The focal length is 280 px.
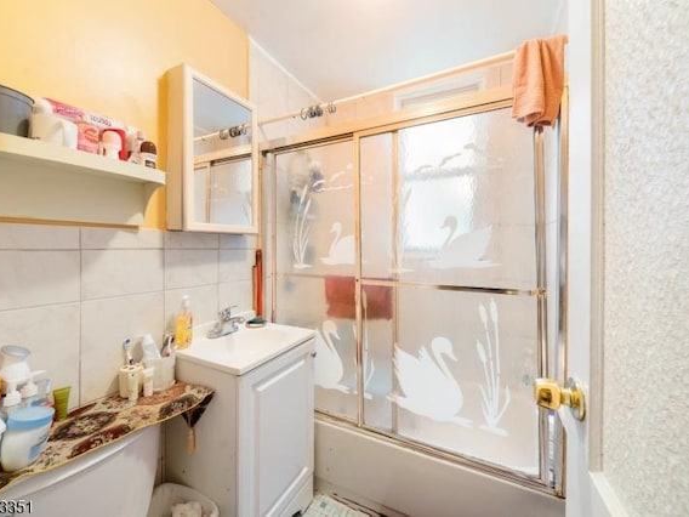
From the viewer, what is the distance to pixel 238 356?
1.39 meters

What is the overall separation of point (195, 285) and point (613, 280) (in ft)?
4.84

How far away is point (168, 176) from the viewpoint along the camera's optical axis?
1262 mm

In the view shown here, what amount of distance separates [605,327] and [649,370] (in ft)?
0.34

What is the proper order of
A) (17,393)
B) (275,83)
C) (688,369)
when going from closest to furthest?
(688,369) → (17,393) → (275,83)

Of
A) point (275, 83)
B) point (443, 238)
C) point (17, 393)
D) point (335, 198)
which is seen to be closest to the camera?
point (17, 393)

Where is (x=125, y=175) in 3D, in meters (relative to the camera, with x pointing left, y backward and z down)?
(0.70, -0.95, -0.27)

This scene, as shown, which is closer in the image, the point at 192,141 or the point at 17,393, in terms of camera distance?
the point at 17,393

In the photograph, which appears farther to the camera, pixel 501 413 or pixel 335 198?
pixel 335 198

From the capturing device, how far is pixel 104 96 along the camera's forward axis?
109 centimetres

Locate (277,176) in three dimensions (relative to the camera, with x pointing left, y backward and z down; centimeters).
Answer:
(41, -177, -51)

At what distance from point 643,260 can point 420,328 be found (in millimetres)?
1117

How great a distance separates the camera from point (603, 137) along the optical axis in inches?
15.4

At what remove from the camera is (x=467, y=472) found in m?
1.17

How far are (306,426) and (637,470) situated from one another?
4.33 feet

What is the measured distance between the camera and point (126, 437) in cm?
88

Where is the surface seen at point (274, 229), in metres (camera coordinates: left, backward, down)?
(0.43, -1.78, -0.18)

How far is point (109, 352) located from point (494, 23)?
239 cm

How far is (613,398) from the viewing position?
0.36m

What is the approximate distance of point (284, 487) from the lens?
125cm

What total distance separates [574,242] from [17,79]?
1.55 m

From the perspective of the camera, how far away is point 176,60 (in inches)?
52.6

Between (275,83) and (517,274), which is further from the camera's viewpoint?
(275,83)
